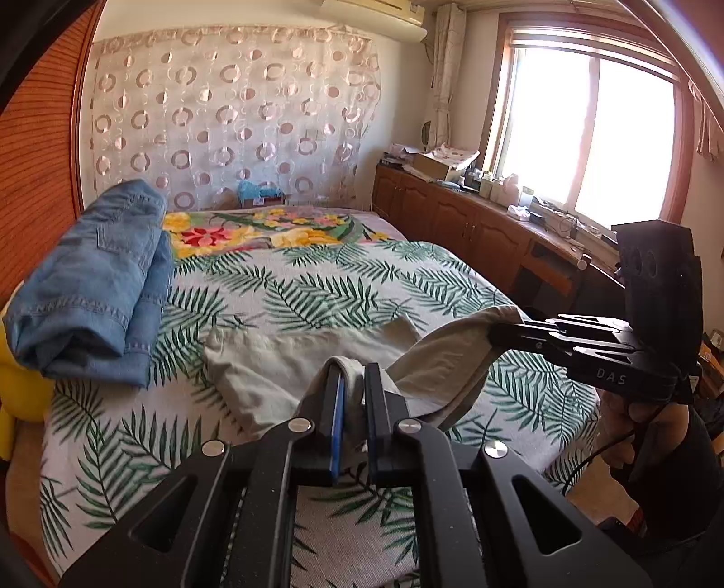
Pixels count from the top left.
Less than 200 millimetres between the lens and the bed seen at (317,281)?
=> No.
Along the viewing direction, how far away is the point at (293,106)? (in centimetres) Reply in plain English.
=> In this image, the depth of the point at (293,106) is roughly 156.5 centimetres.
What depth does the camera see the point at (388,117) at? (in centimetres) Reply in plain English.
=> The point at (388,117) is at a depth of 185.7 centimetres.
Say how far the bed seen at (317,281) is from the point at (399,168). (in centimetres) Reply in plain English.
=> The actual distance between the bed seen at (317,281) and the point at (399,168) is close to 188.0 centimetres.
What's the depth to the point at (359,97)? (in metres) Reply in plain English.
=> In this image, the depth of the point at (359,97) is roughly 1.678 metres.
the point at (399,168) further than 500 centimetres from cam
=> No.
